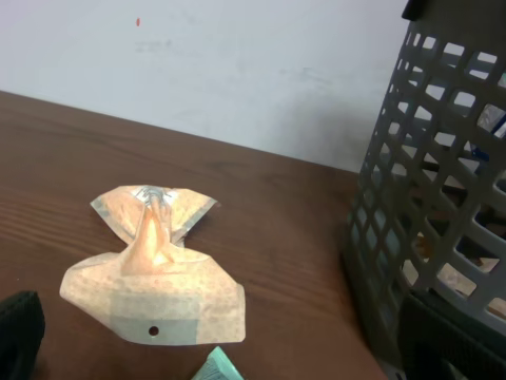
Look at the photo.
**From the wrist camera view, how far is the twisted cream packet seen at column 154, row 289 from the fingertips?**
Around 17.2 centimetres, I'd say.

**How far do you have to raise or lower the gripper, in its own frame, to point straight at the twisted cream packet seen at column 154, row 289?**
Move 10.9 centimetres down.

